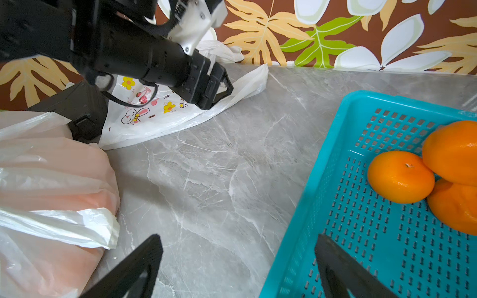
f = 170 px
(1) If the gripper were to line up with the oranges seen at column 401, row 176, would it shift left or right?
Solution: Right
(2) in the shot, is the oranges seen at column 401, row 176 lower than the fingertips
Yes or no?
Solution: No
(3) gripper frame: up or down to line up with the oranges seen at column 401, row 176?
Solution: Down
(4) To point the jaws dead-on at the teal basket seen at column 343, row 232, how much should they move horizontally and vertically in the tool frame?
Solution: Right 16.2 cm / down 13.6 cm
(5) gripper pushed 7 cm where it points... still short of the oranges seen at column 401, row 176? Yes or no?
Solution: Yes
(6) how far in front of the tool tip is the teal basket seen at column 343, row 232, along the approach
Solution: ~11.6 cm
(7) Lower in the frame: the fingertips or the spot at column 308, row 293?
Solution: The spot at column 308, row 293
